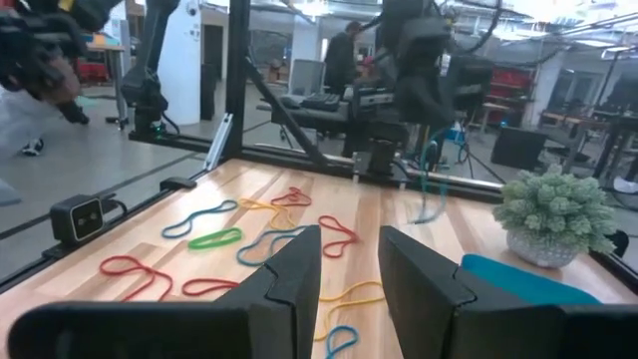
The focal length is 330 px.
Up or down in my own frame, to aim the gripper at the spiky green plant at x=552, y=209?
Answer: Down
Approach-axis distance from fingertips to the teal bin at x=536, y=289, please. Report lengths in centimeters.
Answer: 19.7 cm
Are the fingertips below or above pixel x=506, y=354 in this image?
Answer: Above
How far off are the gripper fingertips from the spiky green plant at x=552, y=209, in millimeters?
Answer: 436 mm
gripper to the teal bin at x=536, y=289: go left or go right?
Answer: Right
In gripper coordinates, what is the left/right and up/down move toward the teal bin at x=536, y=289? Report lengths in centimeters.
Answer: Right 23.1 cm, then down 18.1 cm
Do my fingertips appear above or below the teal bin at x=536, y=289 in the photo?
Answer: Above
